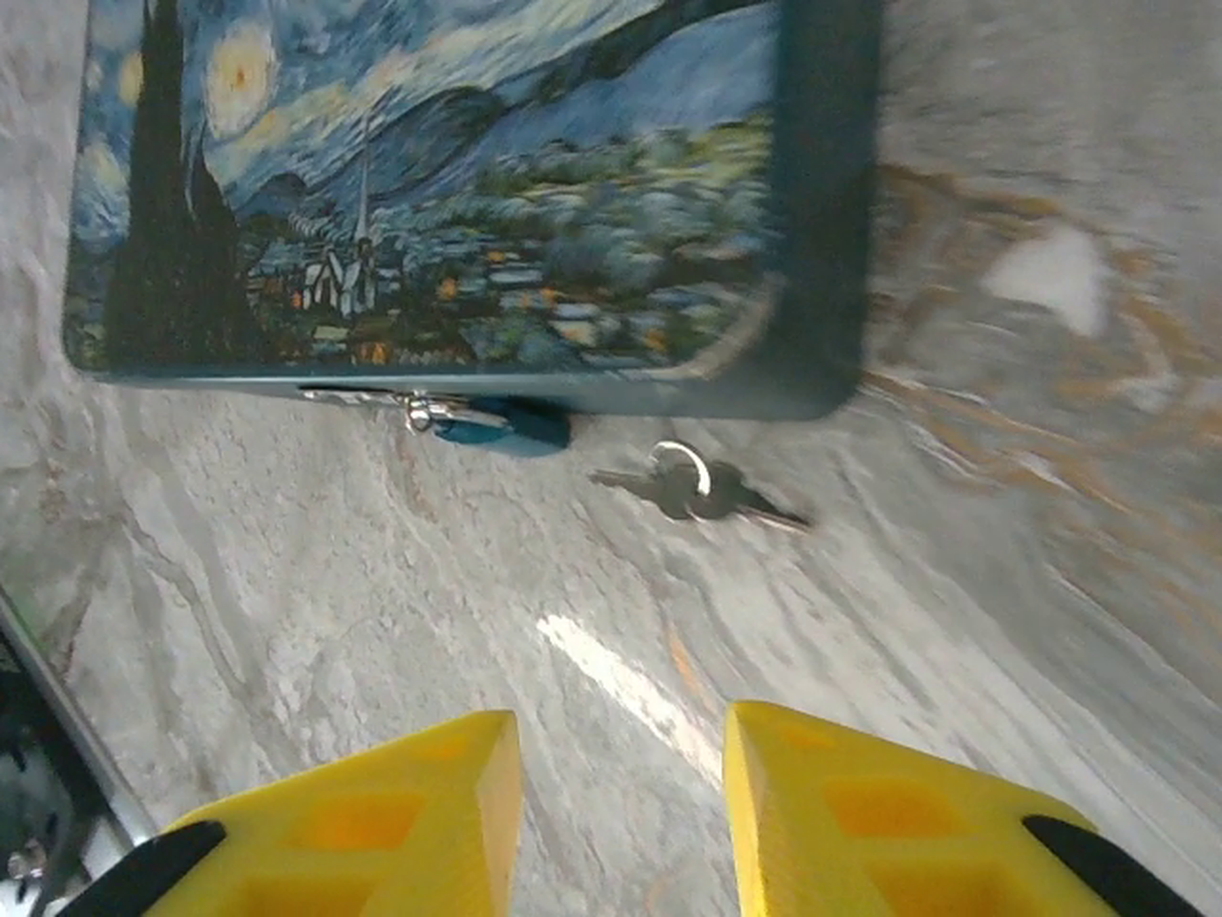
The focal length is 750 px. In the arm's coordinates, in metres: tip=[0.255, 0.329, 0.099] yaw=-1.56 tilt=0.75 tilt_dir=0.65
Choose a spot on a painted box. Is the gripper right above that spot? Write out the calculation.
Painted box: at (459, 191)
Spot straight below the gripper: (798, 661)
Offset right in the image ≈ -0.028 m
Offset up in the image ≈ 0.081 m
Image right, in the arm's axes = (cos(yaw), sin(yaw)) = (cos(-1.56), sin(-1.56)) = (0.011, -1.000)
Image up, in the arm's axes = (-sin(yaw), cos(yaw)) = (1.000, 0.011)
Move = offset right * image right + offset up * image up = -0.028 * (0.011, -1.000) + 0.081 * (1.000, 0.011) = (0.081, 0.029) m
Goal = tip + move = (0.255, 0.329) + (0.081, 0.029) = (0.336, 0.358) m
Distance to move = sqrt(0.081^2 + 0.029^2) = 0.086 m
Lined up (within 0.02 m)? 0.086 >= 0.02, so no
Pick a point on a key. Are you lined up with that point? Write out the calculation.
Key: at (697, 488)
Spot straight below the gripper: (798, 661)
Offset right in the image ≈ -0.022 m
Offset up in the image ≈ 0.039 m
Image right, in the arm's axes = (cos(yaw), sin(yaw)) = (cos(-1.56), sin(-1.56)) = (0.011, -1.000)
Image up, in the arm's axes = (-sin(yaw), cos(yaw)) = (1.000, 0.011)
Move = offset right * image right + offset up * image up = -0.022 * (0.011, -1.000) + 0.039 * (1.000, 0.011) = (0.039, 0.022) m
Goal = tip + move = (0.255, 0.329) + (0.039, 0.022) = (0.294, 0.351) m
Distance to move = sqrt(0.039^2 + 0.022^2) = 0.045 m
Lined up (within 0.02 m)? 0.045 >= 0.02, so no
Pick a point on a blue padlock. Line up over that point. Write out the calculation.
Blue padlock: at (487, 421)
Spot straight below the gripper: (798, 661)
Offset right in the image ≈ -0.058 m
Offset up in the image ≈ 0.055 m
Image right, in the arm's axes = (cos(yaw), sin(yaw)) = (cos(-1.56), sin(-1.56)) = (0.011, -1.000)
Image up, in the arm's axes = (-sin(yaw), cos(yaw)) = (1.000, 0.011)
Move = offset right * image right + offset up * image up = -0.058 * (0.011, -1.000) + 0.055 * (1.000, 0.011) = (0.054, 0.059) m
Goal = tip + move = (0.255, 0.329) + (0.054, 0.059) = (0.309, 0.388) m
Distance to move = sqrt(0.054^2 + 0.059^2) = 0.080 m
Lined up before the move (within 0.02 m)? 0.080 >= 0.02, so no
